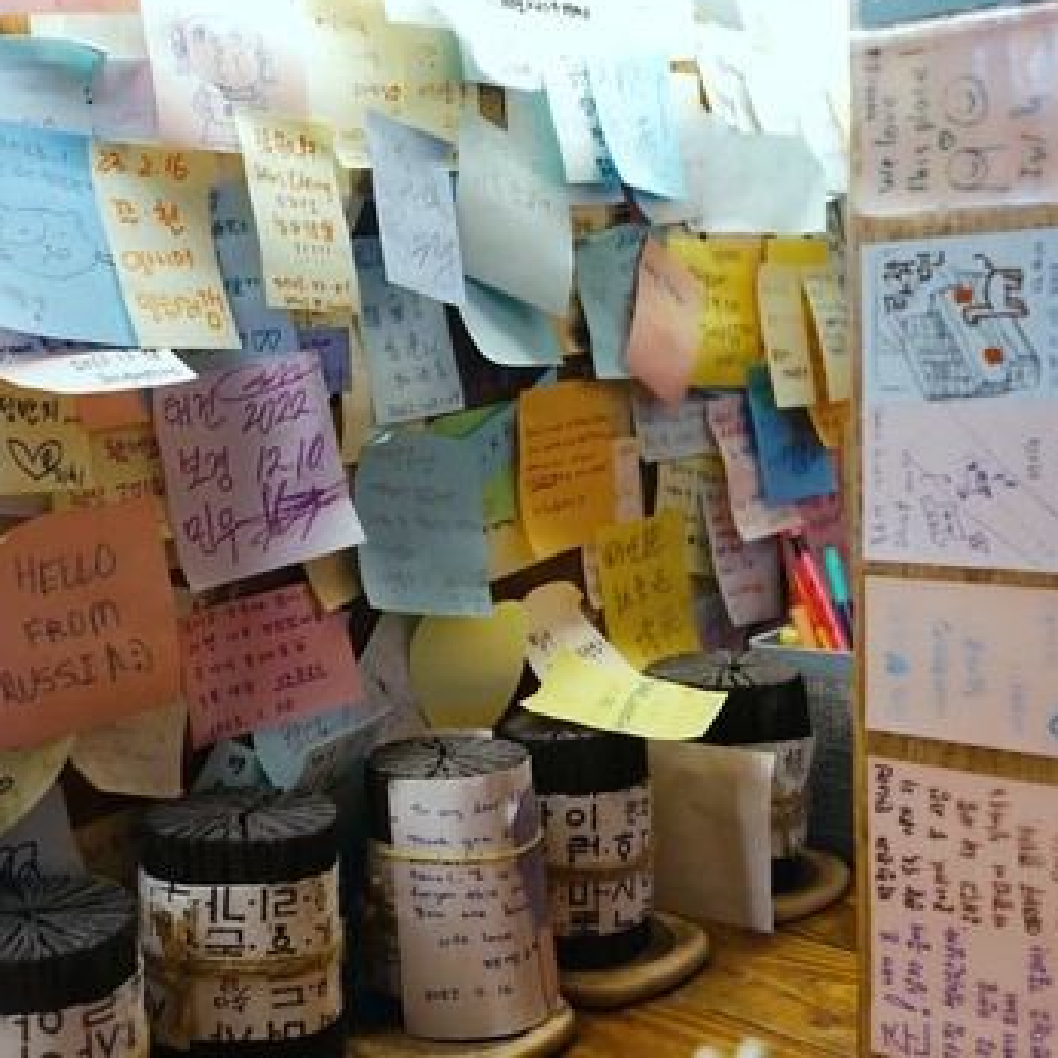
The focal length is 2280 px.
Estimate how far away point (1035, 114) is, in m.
0.63
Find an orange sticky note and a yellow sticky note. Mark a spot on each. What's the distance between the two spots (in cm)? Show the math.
Orange sticky note: pixel (77, 622), depth ≈ 74.3 cm
Yellow sticky note: pixel (163, 243), depth ≈ 75.8 cm
Difference in the image plane ≈ 12.8 cm
Depth difference = 75.8 - 74.3 = 1.5 cm
Straight-line distance = √(difference in the image plane² + depth difference²) = √(12.8² + 1.5²) = 12.9 cm
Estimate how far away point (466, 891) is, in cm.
76.0
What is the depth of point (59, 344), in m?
0.72
